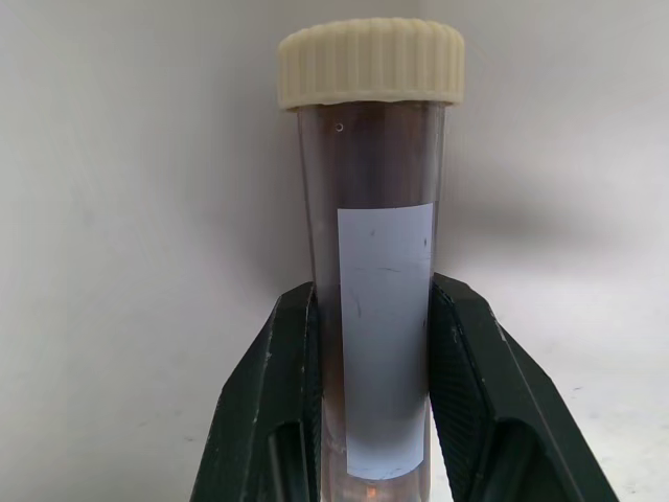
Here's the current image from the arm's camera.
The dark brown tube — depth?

7.2 centimeters

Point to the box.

Not in view

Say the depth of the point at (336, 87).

6.4 centimeters

